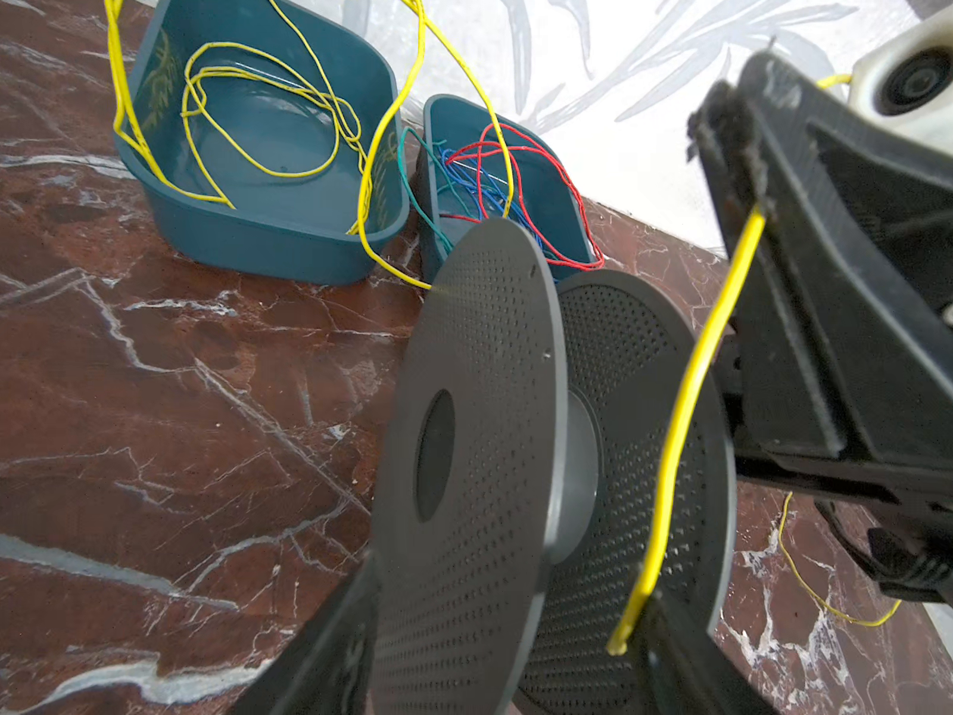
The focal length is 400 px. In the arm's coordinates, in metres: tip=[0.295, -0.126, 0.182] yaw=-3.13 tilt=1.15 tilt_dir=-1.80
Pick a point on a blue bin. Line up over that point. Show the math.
Blue bin: pixel (283, 236)
Spot straight below the gripper: (343, 633)
Gap right in the image ≈ -0.089 m
Gap up in the image ≈ 0.188 m
Image right, in the arm's axes = (cos(yaw), sin(yaw)) = (cos(-3.13), sin(-3.13)) = (-1.000, -0.012)
Image up, in the arm's axes = (-sin(yaw), cos(yaw)) = (0.012, -1.000)
Move = gap right × image right + gap up × image up = -0.089 × (-1.000, -0.012) + 0.188 × (0.012, -1.000) = (0.091, -0.187) m
Target = tip + move = (0.295, -0.126) + (0.091, -0.187) = (0.386, -0.313) m
Distance to move = √(0.091² + (-0.187)²) = 0.208 m
Already lined up (within 0.02 m)? 0.208 ≥ 0.02, so no
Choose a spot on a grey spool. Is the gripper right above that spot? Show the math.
Grey spool: pixel (629, 336)
Spot straight below the gripper: (343, 633)
Gap right in the image ≈ 0.059 m
Gap up in the image ≈ 0.088 m
Image right, in the arm's axes = (cos(yaw), sin(yaw)) = (cos(-3.13), sin(-3.13)) = (-1.000, -0.012)
Image up, in the arm's axes = (-sin(yaw), cos(yaw)) = (0.012, -1.000)
Move = gap right × image right + gap up × image up = 0.059 × (-1.000, -0.012) + 0.088 × (0.012, -1.000) = (-0.058, -0.089) m
Target = tip + move = (0.295, -0.126) + (-0.058, -0.089) = (0.237, -0.215) m
Distance to move = √((-0.058)² + (-0.089)²) = 0.106 m
Lined up (within 0.02 m)? 0.106 ≥ 0.02, so no
